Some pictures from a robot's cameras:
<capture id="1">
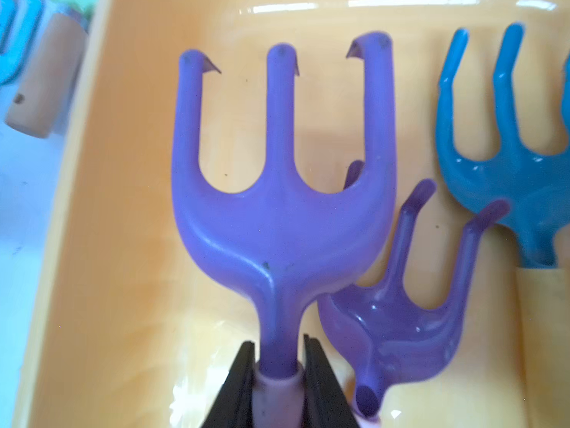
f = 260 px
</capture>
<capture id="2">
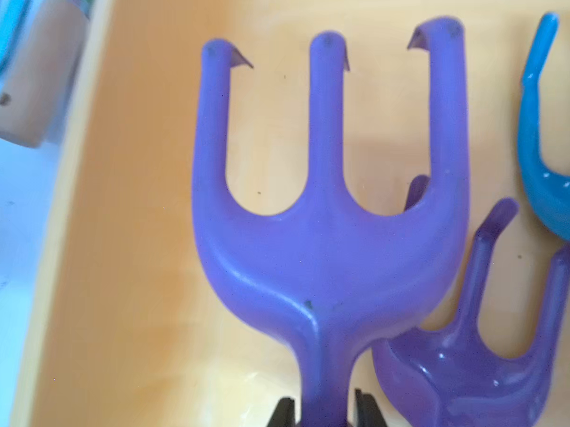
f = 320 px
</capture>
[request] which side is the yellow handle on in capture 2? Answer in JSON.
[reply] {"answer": "left"}
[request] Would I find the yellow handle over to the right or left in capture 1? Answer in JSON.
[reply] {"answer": "left"}
